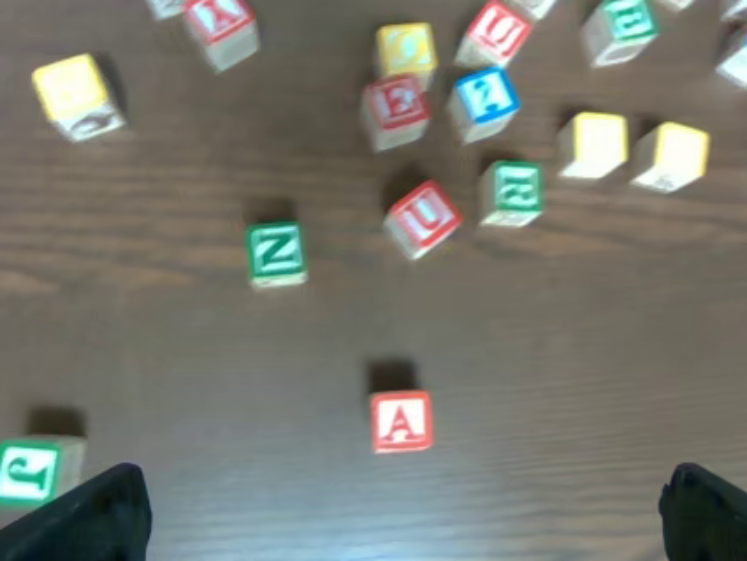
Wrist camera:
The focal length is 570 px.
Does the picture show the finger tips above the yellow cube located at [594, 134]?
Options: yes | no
no
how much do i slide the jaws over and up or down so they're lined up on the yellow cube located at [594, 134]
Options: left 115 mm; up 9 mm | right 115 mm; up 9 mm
right 115 mm; up 9 mm
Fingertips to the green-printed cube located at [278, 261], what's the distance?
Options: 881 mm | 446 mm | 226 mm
226 mm
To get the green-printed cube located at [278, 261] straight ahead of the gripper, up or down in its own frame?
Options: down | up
down
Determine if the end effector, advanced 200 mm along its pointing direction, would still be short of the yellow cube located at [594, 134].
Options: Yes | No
Yes
